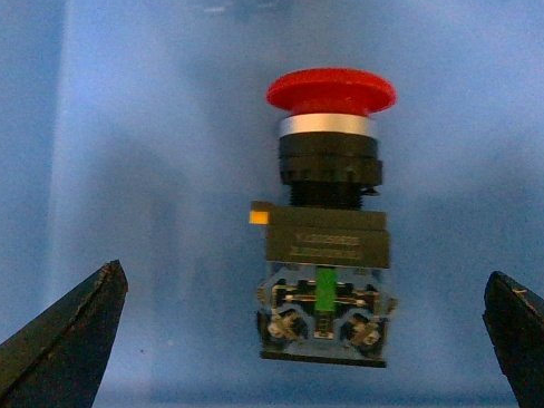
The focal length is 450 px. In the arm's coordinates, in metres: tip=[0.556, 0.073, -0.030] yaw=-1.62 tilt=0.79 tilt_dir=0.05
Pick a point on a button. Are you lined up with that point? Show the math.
Button: at (327, 223)
Where the gripper would land, going straight down: (295, 269)
Offset right in the picture ≈ 0.007 m
Offset up in the picture ≈ 0.012 m
Picture right, in the arm's axes = (cos(yaw), sin(yaw)) = (cos(-1.62), sin(-1.62)) = (-0.049, -0.999)
Picture up, in the arm's axes = (-sin(yaw), cos(yaw)) = (0.999, -0.049)
Move = offset right * picture right + offset up * picture up = 0.007 * (-0.049, -0.999) + 0.012 * (0.999, -0.049) = (0.012, -0.008) m
Target = tip + move = (0.556, 0.073) + (0.012, -0.008) = (0.568, 0.065) m
Distance to move = sqrt(0.012^2 + (-0.008)^2) = 0.014 m
Lined up (within 0.02 m)? 0.014 < 0.02, so yes
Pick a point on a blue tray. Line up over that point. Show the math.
Blue tray: at (36, 180)
Where the gripper would land, going straight down: (295, 269)
Offset right in the picture ≈ -0.087 m
Offset up in the picture ≈ 0.029 m
Picture right, in the arm's axes = (cos(yaw), sin(yaw)) = (cos(-1.62), sin(-1.62)) = (-0.049, -0.999)
Picture up, in the arm's axes = (-sin(yaw), cos(yaw)) = (0.999, -0.049)
Move = offset right * picture right + offset up * picture up = -0.087 * (-0.049, -0.999) + 0.029 * (0.999, -0.049) = (0.033, 0.085) m
Target = tip + move = (0.556, 0.073) + (0.033, 0.085) = (0.589, 0.158) m
Distance to move = sqrt(0.033^2 + 0.085^2) = 0.091 m
Lined up before moving (within 0.02 m)? 0.091 >= 0.02, so no
